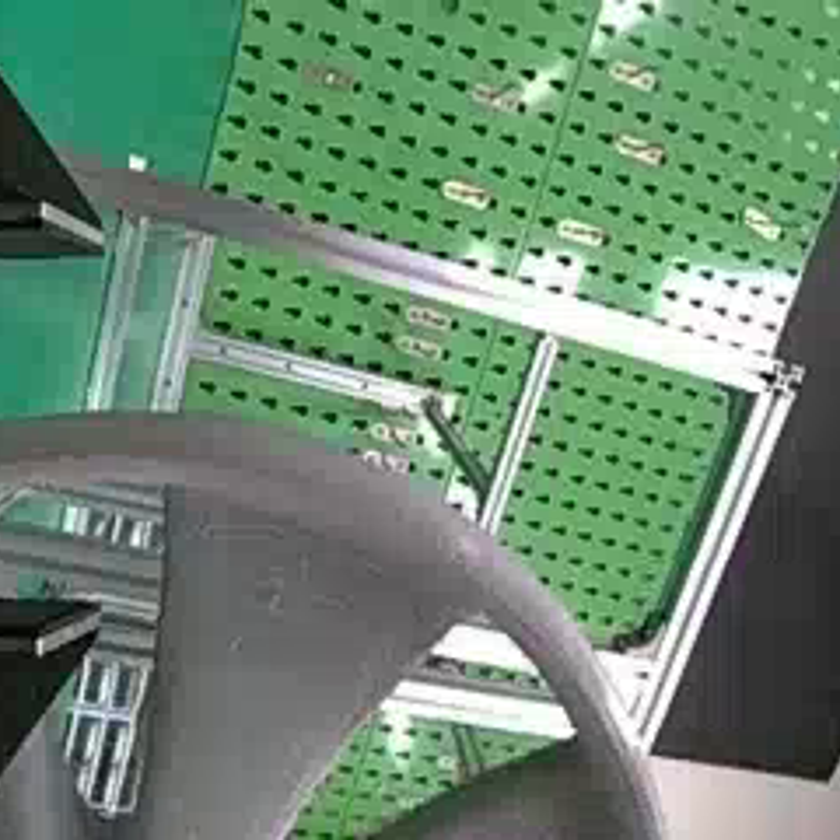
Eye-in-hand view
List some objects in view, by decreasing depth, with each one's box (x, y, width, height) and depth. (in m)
- green perforated panel: [290, 710, 256, 130]; 1.424 m
- green perforated panel: [500, 346, 238, 298]; 1.343 m
- green perforated panel: [210, 0, 378, 276]; 1.153 m

